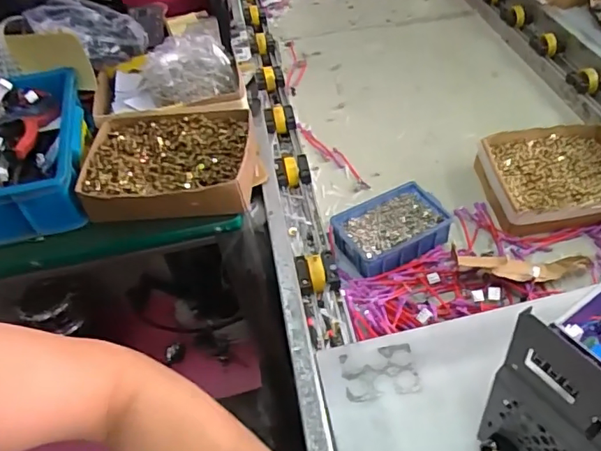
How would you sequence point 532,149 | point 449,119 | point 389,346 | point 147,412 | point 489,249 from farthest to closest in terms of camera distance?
point 449,119 → point 532,149 → point 489,249 → point 389,346 → point 147,412

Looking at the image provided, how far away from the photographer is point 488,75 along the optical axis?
1.05 m

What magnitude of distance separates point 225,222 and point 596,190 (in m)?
0.53

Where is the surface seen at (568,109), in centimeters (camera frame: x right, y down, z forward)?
(48.4, -20.8, 89.9)

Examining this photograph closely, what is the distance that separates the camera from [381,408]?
19.42 inches

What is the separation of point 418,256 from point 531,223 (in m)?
0.17

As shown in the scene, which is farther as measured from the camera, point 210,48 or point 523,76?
point 523,76

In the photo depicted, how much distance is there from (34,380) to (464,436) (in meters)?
0.34

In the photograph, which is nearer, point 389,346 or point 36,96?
point 389,346

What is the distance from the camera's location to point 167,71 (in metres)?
0.83

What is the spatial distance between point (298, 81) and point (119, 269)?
533 millimetres

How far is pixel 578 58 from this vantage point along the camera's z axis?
3.241 feet

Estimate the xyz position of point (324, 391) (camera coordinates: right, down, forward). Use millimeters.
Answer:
(25, 163, 516)

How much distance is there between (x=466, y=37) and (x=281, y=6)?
52.6 cm

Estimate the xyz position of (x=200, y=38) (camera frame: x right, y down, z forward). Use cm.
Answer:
(-15.6, -29.8, 85.8)

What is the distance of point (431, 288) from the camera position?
0.67m

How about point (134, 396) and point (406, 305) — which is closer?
point (134, 396)

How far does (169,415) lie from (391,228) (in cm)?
43.2

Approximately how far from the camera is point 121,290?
0.98 metres

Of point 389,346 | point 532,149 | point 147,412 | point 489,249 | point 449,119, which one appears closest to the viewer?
point 147,412

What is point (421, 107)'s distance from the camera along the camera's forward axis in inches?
38.83

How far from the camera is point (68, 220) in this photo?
716 mm

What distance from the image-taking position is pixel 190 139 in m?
0.79
